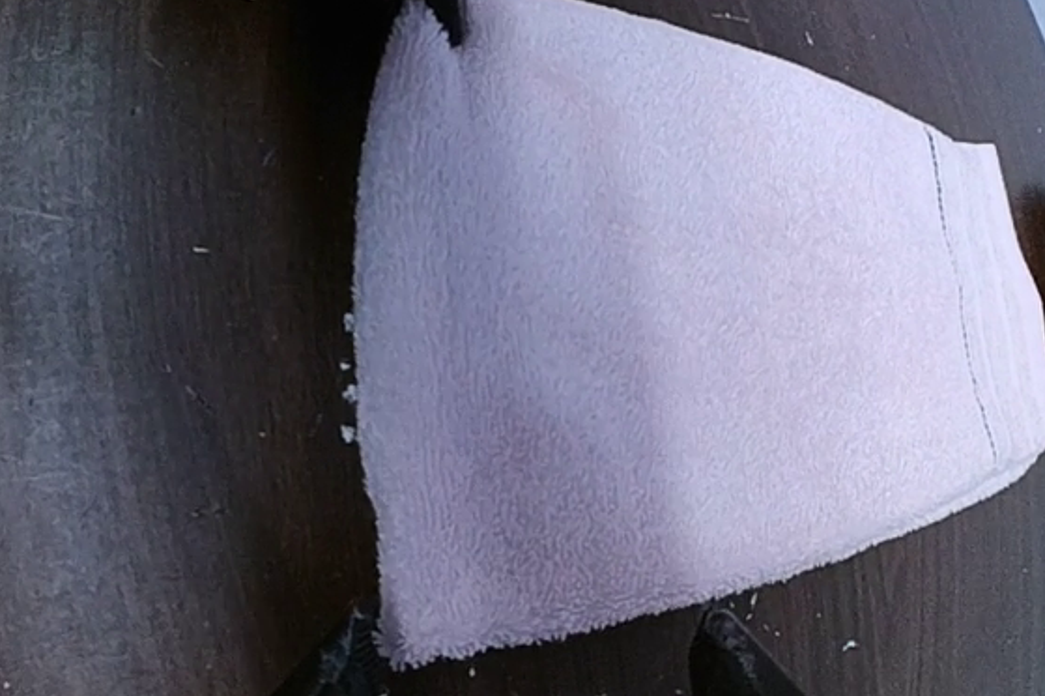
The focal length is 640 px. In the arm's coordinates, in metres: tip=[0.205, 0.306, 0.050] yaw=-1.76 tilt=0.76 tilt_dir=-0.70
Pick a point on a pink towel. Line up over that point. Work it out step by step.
Pink towel: pixel (701, 326)
Where the gripper would land: (466, 603)
Offset right in the image ~ 0.062 m
Offset up in the image ~ 0.064 m
Image right, in the arm's axes = (cos(yaw), sin(yaw)) = (cos(-1.76), sin(-1.76)) = (-0.188, -0.982)
Image up, in the arm's axes = (-sin(yaw), cos(yaw)) = (0.982, -0.188)
Move = offset right * image right + offset up * image up = 0.062 * (-0.188, -0.982) + 0.064 * (0.982, -0.188) = (0.051, -0.073) m
Goal = tip + move = (0.205, 0.306) + (0.051, -0.073) = (0.256, 0.233) m
Length of the move = sqrt(0.051**2 + (-0.073)**2) = 0.089 m
Lined up before moving (within 0.02 m)? 0.089 >= 0.02, so no
